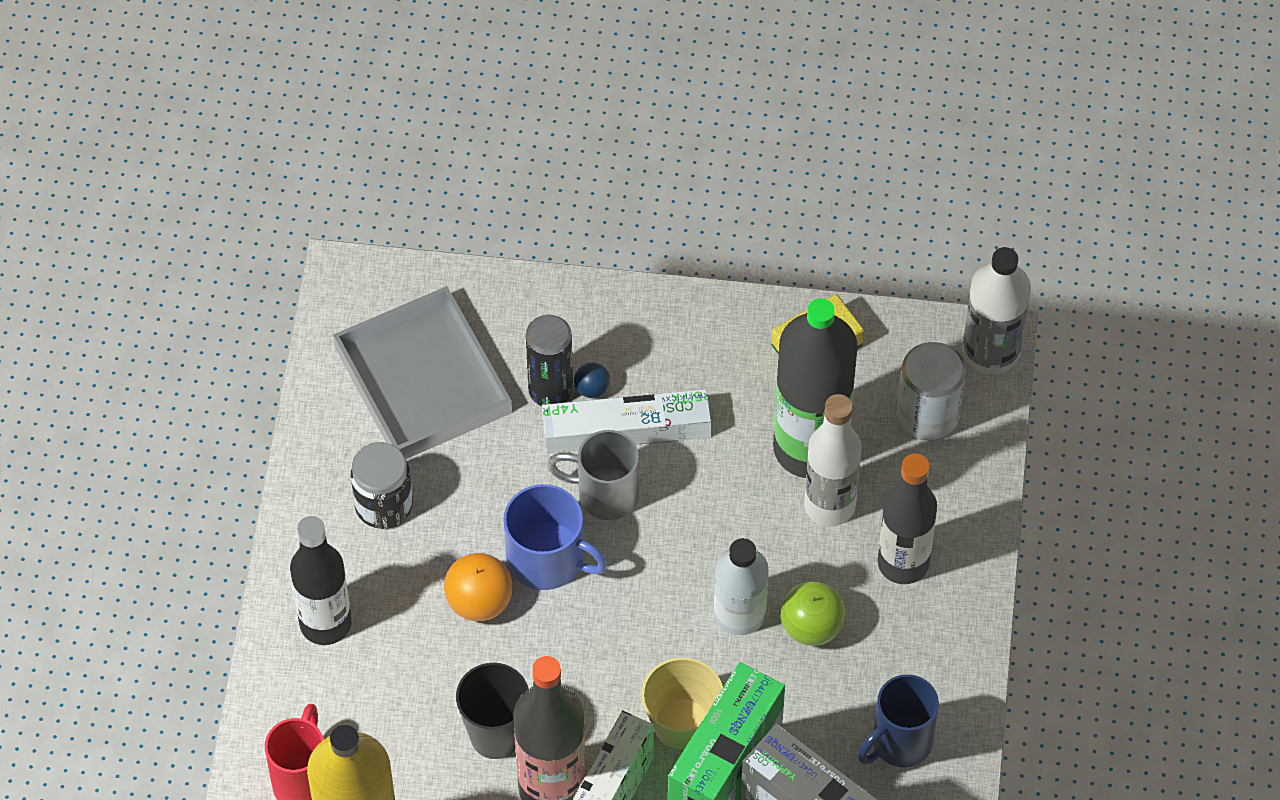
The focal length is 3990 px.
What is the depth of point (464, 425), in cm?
466.2
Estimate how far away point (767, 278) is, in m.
5.831
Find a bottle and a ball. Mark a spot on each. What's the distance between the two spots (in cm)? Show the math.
Bottle: pixel (741, 588), depth ≈ 445.4 cm
Ball: pixel (592, 380), depth ≈ 466.9 cm
Difference in the image plane ≈ 28.8 cm
Depth difference = 466.9 − 445.4 = 21.5 cm
Total distance = √(difference in the image plane² + depth difference²) = √(28.8² + 21.5²) = 35.9 cm
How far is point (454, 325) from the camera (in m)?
4.748
